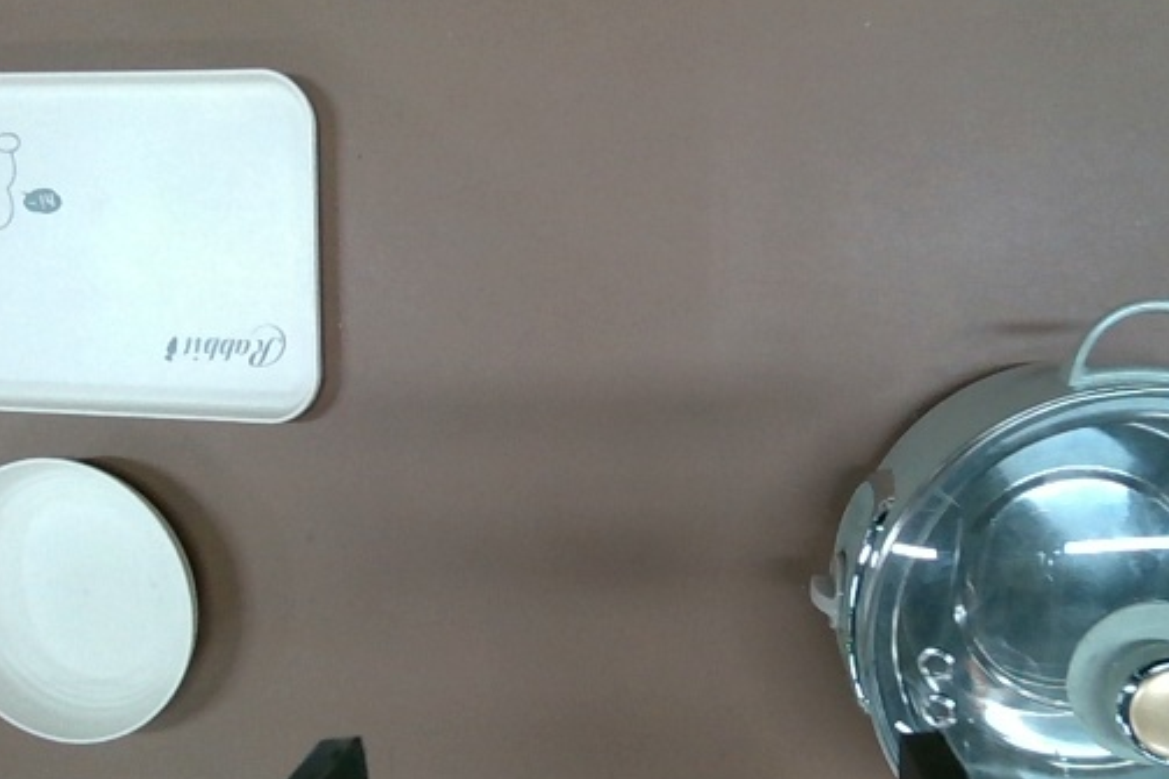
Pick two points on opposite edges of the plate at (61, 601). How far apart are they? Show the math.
Real size ≈ 19.5 cm
Opposite edges: (70, 461), (70, 742)
Size in the image = 742 − 461 = 281 px
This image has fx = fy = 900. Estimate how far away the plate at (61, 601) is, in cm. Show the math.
Depth = focal length × real size ÷ size in the image = 900 × 19.5 ÷ 281 = 62.5 cm
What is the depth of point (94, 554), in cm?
61.6
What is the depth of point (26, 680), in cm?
62.8
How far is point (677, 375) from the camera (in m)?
0.544
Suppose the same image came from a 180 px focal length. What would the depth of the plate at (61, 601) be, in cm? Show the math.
Depth = focal length × real size ÷ size in the image = 180 × 19.5 ÷ 281 = 12.5 cm
